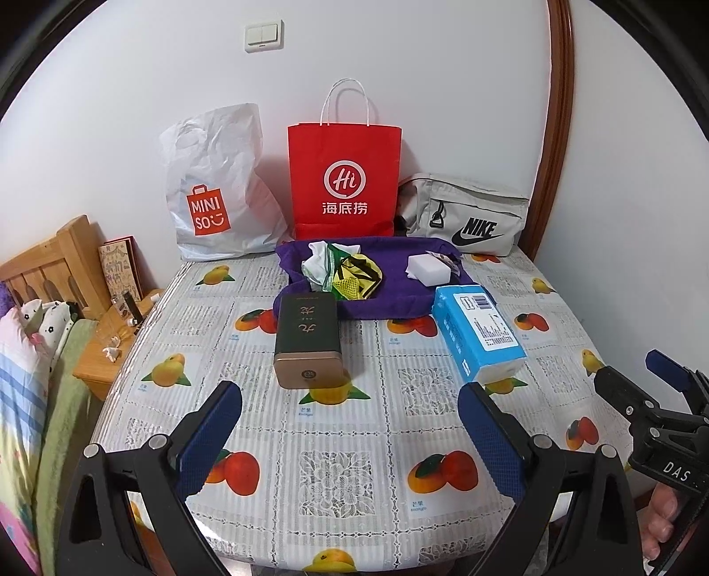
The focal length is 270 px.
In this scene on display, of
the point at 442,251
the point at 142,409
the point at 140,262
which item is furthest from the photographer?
the point at 140,262

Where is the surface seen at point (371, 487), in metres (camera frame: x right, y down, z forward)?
(0.022, 0.190, 0.243)

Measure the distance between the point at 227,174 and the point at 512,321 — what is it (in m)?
0.589

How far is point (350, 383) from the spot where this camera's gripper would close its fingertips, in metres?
0.224

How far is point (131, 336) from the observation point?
0.586 m

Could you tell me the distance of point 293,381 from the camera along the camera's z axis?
12.74 inches

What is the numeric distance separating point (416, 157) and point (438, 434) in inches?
24.47

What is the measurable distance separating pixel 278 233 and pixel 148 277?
55.4cm

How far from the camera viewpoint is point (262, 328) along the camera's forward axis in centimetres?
40.9

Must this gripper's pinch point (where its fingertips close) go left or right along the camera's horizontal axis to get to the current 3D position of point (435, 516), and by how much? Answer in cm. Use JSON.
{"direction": "right", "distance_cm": 9.0}

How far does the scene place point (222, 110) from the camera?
0.339m

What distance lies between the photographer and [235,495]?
0.728 feet

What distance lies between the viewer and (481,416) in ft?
0.289

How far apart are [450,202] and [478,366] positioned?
1.309 feet

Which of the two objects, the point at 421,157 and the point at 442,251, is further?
the point at 421,157

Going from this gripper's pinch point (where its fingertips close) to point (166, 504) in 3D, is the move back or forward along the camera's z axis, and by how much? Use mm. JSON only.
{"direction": "back", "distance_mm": 89}

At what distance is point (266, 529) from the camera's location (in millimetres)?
198

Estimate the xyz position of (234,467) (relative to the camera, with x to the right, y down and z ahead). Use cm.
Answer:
(-12.9, 17.8, 24.6)

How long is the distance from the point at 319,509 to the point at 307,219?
0.539 m

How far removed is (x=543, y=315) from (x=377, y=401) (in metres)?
0.396

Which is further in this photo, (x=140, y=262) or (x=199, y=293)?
(x=140, y=262)

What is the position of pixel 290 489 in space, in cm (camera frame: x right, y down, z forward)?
(-6.3, 19.1, 23.6)

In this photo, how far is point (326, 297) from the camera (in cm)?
37.6

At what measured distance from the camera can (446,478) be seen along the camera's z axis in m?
0.247

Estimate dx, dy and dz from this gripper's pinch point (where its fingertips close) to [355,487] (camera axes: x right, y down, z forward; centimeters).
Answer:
(0.6, 15.5, 11.2)

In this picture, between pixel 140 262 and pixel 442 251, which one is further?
pixel 140 262

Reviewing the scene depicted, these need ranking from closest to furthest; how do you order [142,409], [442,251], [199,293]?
[142,409] < [199,293] < [442,251]
